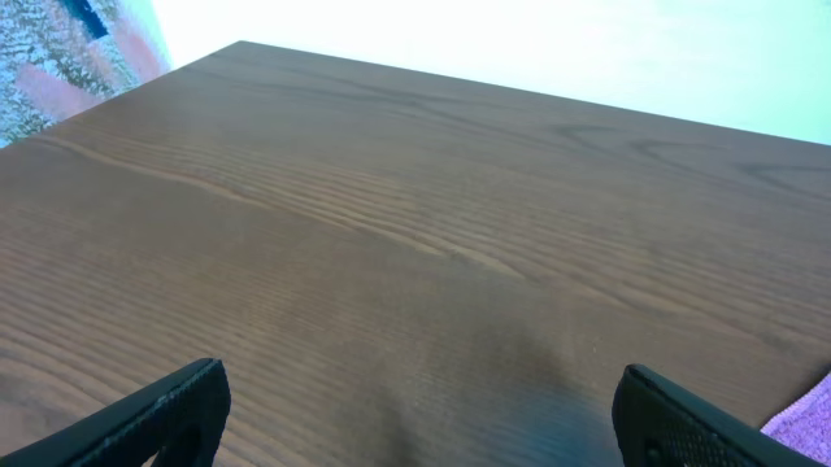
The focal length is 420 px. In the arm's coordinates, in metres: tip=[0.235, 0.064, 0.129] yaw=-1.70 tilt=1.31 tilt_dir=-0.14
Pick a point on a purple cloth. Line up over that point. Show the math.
Purple cloth: pixel (797, 427)
Spot straight below the gripper: below the image
Offset right in the image ≈ 0.221 m
Offset up in the image ≈ 0.058 m
Image right, in the arm's axes = (cos(yaw), sin(yaw)) = (cos(-1.70), sin(-1.70)) = (-0.129, -0.992)
Image up, in the arm's axes = (-sin(yaw), cos(yaw)) = (0.992, -0.129)
Move = offset right × image right + offset up × image up = 0.221 × (-0.129, -0.992) + 0.058 × (0.992, -0.129) = (0.029, -0.227) m
Target = tip + move = (0.235, 0.064) + (0.029, -0.227) = (0.264, -0.163) m
Length of the move = √(0.029² + (-0.227)²) = 0.229 m
Lined up before the move (within 0.02 m)? 0.229 ≥ 0.02, so no
